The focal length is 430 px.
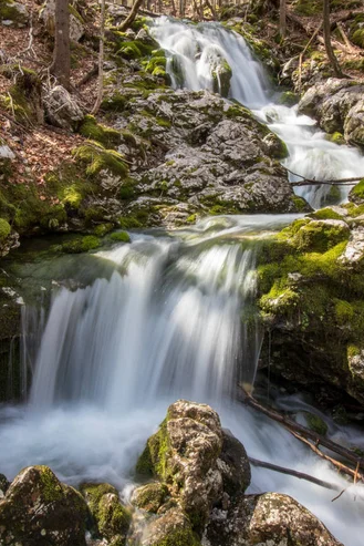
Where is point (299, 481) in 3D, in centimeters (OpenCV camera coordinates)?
(121, 214, 456)

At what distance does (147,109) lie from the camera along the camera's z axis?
11161 mm

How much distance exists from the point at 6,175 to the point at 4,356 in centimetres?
288

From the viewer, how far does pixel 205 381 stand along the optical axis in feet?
18.3

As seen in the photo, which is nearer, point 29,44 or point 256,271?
point 256,271

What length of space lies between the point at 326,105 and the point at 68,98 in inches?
287

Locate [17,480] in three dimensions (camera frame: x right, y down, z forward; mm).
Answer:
(-1334, 1671, 3579)

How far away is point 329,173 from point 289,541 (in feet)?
26.8

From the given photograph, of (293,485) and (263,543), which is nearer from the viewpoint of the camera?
(263,543)

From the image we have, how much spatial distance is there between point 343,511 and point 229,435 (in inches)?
49.5

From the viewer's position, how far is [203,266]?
6332 mm

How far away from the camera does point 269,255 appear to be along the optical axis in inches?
227

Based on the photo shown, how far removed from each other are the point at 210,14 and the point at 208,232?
72.3 ft

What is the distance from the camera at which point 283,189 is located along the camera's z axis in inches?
357

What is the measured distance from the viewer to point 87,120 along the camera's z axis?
9.62 meters

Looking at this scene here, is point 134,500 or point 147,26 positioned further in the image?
point 147,26

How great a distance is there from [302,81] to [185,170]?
321 inches

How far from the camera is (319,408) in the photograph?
561 centimetres

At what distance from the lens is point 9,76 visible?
30.7 feet

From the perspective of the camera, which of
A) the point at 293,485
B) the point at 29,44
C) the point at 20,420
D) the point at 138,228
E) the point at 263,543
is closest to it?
the point at 263,543

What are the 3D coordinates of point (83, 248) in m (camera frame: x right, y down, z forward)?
(-1.56, -0.39, 6.86)

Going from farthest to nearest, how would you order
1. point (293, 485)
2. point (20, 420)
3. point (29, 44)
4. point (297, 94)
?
point (297, 94), point (29, 44), point (20, 420), point (293, 485)

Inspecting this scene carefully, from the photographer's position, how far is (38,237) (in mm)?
7041
